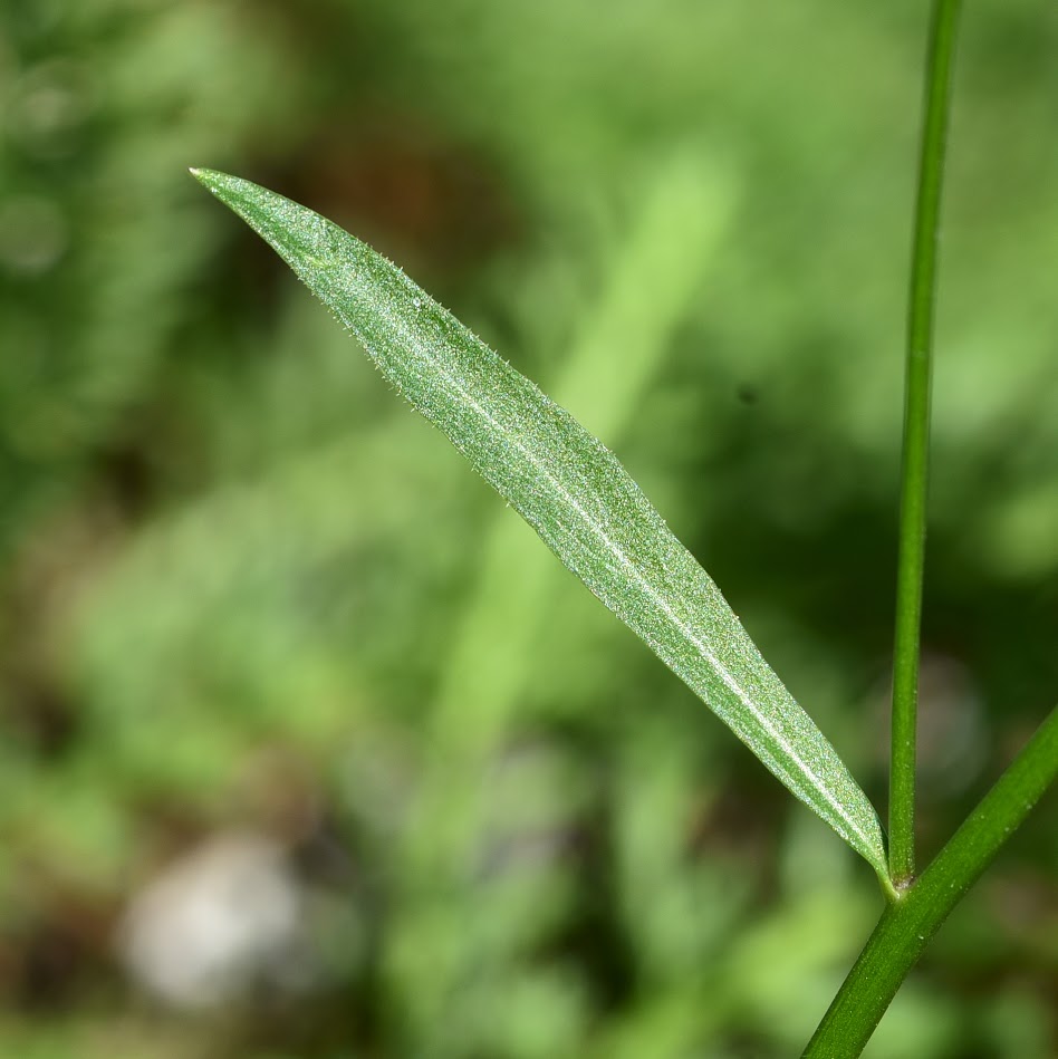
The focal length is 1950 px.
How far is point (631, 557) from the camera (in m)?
0.076
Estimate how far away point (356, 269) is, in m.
0.075
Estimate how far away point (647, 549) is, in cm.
7.7
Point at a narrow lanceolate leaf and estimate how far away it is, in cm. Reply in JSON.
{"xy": [561, 499], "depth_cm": 7.6}
